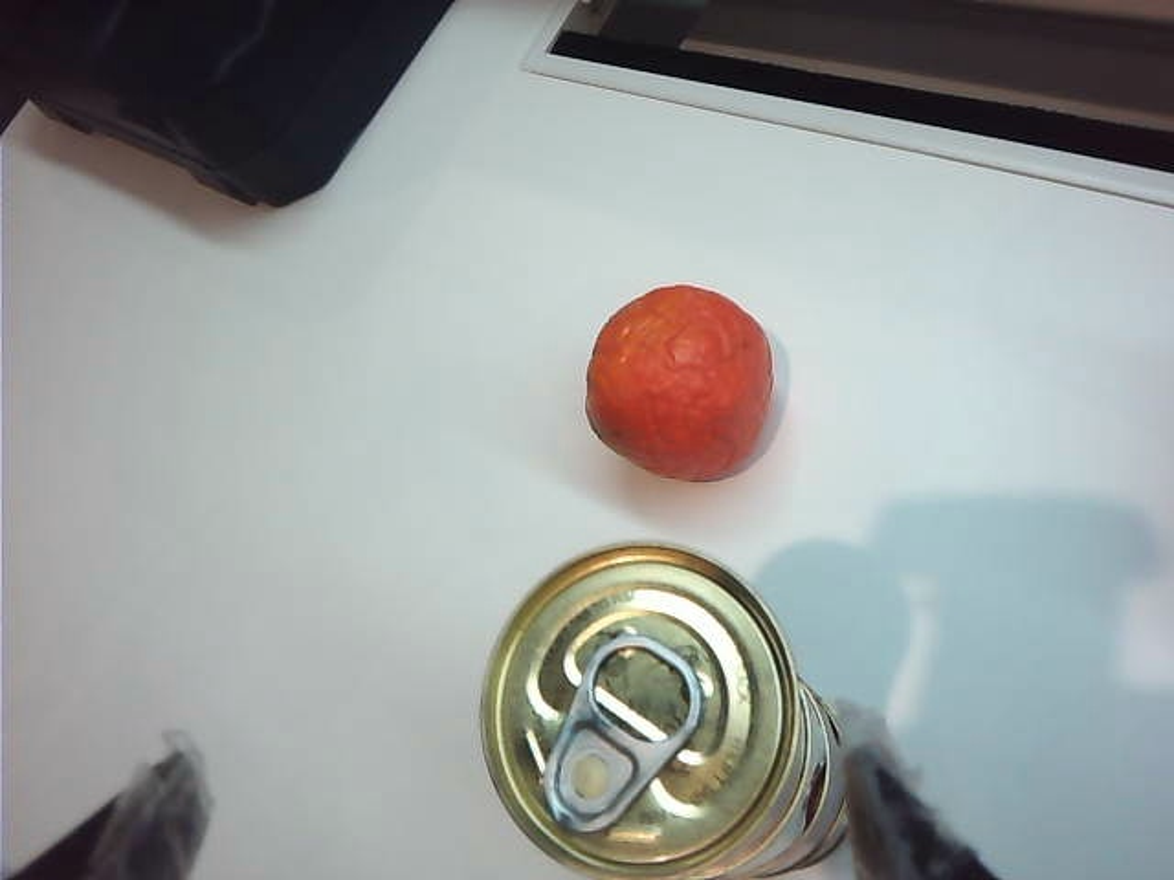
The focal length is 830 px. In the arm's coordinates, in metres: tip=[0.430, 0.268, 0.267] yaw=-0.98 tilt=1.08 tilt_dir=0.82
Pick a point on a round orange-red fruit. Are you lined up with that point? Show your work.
Round orange-red fruit: at (679, 371)
Spot straight below the gripper: (654, 795)
Error right in the picture ≈ -0.024 m, ignoring height (the point only appears right of the landing spot because of the viewpoint)
Error up in the picture ≈ 0.145 m
Picture right, in the arm's axes = (cos(yaw), sin(yaw)) = (cos(-0.98), sin(-0.98)) = (0.557, -0.830)
Picture up, in the arm's axes = (-sin(yaw), cos(yaw)) = (0.830, 0.557)
Move = error right × picture right + error up × picture up = -0.024 × (0.557, -0.830) + 0.145 × (0.830, 0.557) = (0.107, 0.101) m
Goal = tip + move = (0.430, 0.268) + (0.107, 0.101) = (0.537, 0.369) m
Length of the move = √(0.107² + 0.101²) = 0.147 m
Lined up (within 0.02 m)? 0.147 ≥ 0.02, so no
